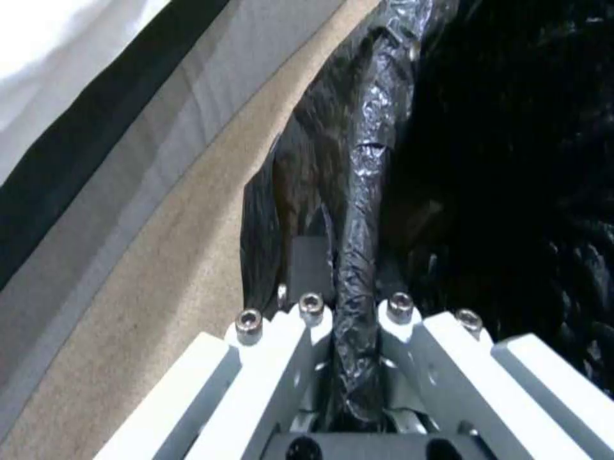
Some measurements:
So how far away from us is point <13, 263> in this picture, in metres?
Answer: 0.326 metres
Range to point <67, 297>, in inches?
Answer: 17.7 inches
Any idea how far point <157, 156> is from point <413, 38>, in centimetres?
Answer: 49.6 centimetres
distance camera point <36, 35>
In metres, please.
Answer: 0.233 metres
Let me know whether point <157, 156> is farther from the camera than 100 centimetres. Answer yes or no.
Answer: no
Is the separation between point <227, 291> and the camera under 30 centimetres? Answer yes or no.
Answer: no
